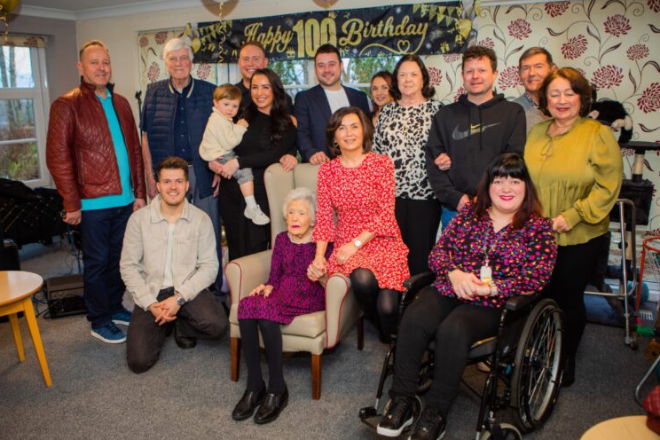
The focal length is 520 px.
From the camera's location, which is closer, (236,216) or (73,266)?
(236,216)

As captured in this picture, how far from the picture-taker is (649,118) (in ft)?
13.0

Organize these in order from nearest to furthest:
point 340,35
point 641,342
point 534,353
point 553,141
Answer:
point 534,353 < point 553,141 < point 641,342 < point 340,35

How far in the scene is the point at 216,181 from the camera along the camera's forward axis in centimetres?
346

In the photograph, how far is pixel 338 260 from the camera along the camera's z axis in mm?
2617

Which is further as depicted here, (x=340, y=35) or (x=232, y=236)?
(x=340, y=35)

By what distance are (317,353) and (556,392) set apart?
1.08 m

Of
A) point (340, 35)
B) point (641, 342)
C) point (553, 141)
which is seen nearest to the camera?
point (553, 141)

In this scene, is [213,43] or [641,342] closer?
[641,342]

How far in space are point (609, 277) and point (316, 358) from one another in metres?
2.55

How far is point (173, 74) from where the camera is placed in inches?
130

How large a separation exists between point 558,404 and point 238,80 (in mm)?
4127

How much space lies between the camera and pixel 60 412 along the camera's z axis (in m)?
2.42

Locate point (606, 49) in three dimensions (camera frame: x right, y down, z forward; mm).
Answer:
(2070, -1281, 3978)

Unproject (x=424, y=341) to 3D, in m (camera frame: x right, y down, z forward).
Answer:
(0.38, 0.49, 2.12)

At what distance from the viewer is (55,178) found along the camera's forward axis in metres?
2.96

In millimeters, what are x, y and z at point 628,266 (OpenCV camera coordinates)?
(2200, 343, 3919)

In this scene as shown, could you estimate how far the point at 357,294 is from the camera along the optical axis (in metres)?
2.56

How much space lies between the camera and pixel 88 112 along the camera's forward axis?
9.91ft

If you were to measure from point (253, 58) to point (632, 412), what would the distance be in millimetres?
2893

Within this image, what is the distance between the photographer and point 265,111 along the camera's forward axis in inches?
126

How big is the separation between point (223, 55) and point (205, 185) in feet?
7.37

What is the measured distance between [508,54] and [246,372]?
3207 mm
